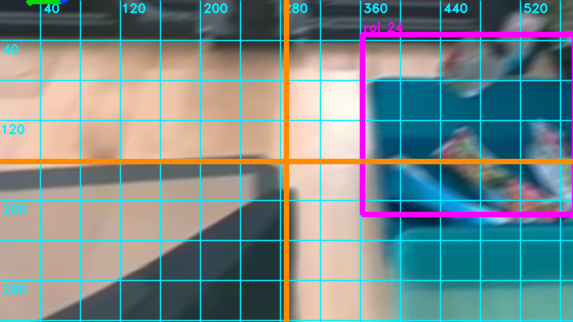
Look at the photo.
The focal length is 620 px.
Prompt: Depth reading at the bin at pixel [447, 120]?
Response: 0.595 m

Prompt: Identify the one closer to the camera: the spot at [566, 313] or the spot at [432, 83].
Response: The spot at [566, 313]

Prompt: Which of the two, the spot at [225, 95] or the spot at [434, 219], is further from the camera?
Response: The spot at [225, 95]

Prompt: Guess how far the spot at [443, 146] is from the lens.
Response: 0.571 m

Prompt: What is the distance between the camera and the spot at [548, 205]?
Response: 0.501 m

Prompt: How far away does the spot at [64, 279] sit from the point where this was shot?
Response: 0.515 m

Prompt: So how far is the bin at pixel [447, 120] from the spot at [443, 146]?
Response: 0.037 m

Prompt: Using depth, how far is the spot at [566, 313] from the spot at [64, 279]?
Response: 0.392 m

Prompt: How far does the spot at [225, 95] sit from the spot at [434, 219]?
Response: 0.267 m

